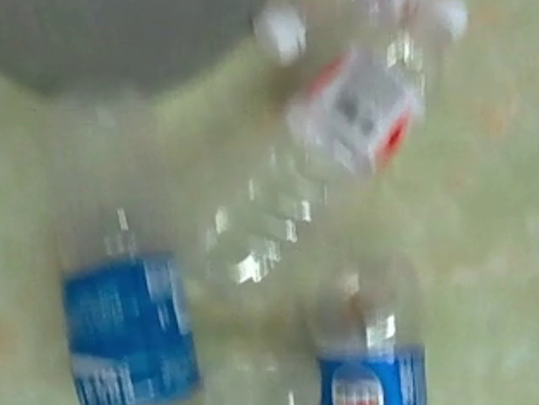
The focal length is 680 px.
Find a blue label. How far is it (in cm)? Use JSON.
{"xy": [132, 345], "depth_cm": 32.5}
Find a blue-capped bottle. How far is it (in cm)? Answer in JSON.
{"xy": [365, 331], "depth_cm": 35.6}
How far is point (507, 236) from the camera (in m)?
0.414
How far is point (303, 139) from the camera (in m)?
0.394
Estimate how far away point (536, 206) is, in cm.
42.1
